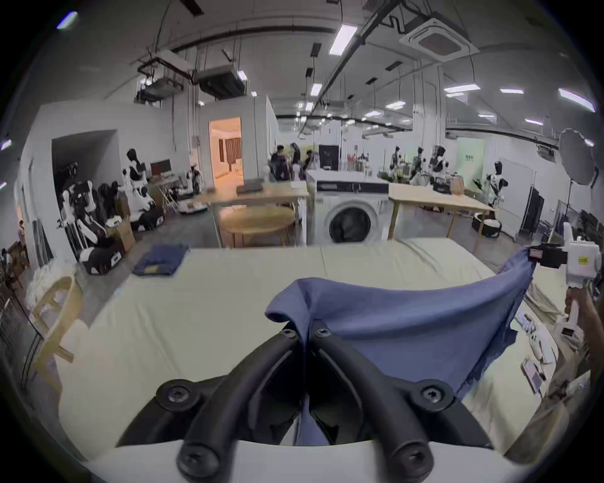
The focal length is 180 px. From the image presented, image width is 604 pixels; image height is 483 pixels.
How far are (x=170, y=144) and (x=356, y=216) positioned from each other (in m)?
5.974

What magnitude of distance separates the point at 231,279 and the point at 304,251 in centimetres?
37.9

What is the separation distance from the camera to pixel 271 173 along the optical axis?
8.078 feet

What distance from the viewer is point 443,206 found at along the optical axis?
128.6 cm

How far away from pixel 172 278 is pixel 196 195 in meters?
3.179

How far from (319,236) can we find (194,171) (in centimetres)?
300.3

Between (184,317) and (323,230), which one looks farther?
(323,230)

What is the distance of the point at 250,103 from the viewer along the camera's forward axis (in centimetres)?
451.7

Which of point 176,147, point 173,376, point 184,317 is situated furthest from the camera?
point 176,147

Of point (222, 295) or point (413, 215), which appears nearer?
point (222, 295)

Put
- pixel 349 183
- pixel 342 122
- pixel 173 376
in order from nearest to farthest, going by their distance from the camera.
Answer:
pixel 173 376 < pixel 349 183 < pixel 342 122

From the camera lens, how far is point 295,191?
4.481 ft

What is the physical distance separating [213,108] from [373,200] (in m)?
6.184

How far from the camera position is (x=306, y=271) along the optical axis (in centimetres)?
73.5

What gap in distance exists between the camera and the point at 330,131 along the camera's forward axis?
6.596 meters

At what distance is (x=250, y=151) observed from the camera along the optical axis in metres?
5.299

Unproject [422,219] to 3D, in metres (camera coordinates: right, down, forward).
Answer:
(2.390, -0.448, 3.057)

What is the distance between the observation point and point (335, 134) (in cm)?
666.1

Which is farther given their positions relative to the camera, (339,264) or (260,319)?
(339,264)

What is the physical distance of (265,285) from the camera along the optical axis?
0.652 meters

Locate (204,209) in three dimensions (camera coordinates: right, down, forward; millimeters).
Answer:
(-2062, -693, 3391)

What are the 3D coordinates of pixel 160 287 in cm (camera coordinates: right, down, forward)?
(-58.9, 18.9, 57.7)

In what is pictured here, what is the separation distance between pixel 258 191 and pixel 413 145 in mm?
6585
